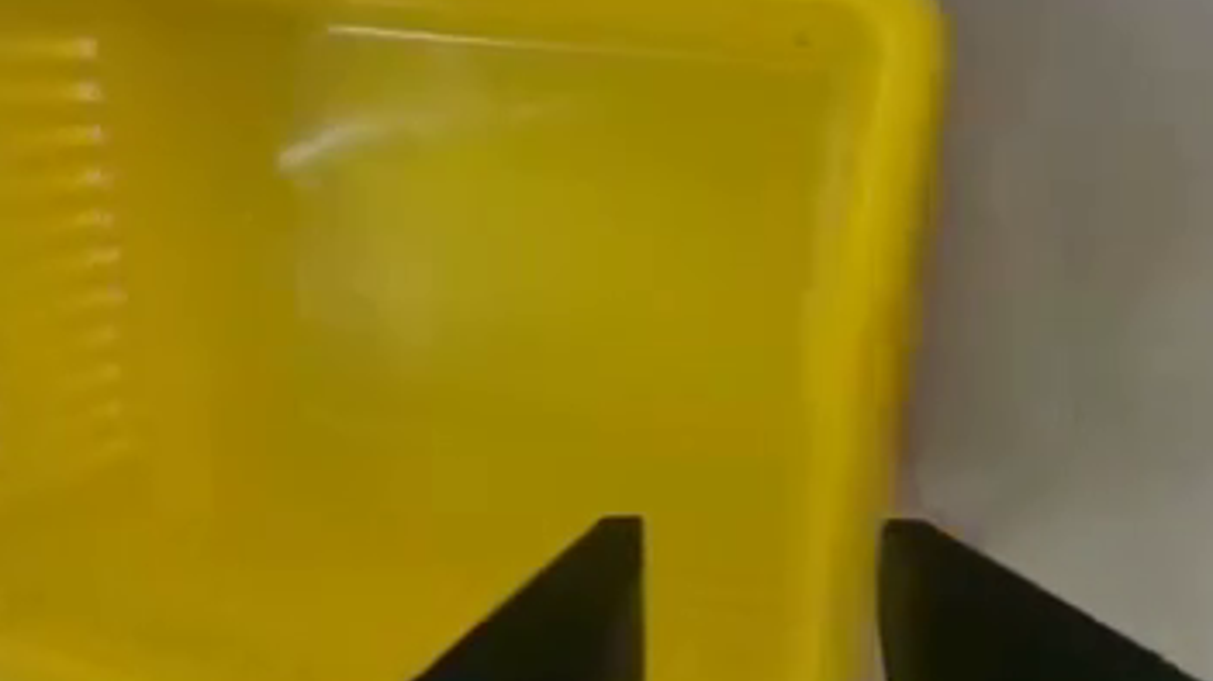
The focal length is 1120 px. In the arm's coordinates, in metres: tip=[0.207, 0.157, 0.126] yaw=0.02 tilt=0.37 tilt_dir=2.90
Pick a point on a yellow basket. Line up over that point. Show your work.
Yellow basket: at (333, 243)
Where the gripper would land: (821, 487)
Error right in the image ~ -0.137 m
Error up in the image ~ 0.010 m
Image right, in the arm's axes = (cos(yaw), sin(yaw)) = (cos(0.02), sin(0.02)) = (1.000, 0.020)
Image up, in the arm's axes = (-sin(yaw), cos(yaw)) = (-0.020, 1.000)
Move = error right * image right + error up * image up = -0.137 * (1.000, 0.020) + 0.010 * (-0.020, 1.000) = (-0.137, 0.007) m
New position = tip + move = (0.207, 0.157) + (-0.137, 0.007) = (0.070, 0.164) m
Distance to move = sqrt((-0.137)**2 + 0.007**2) = 0.137 m
Lined up already (within 0.02 m)? 0.137 >= 0.02, so no
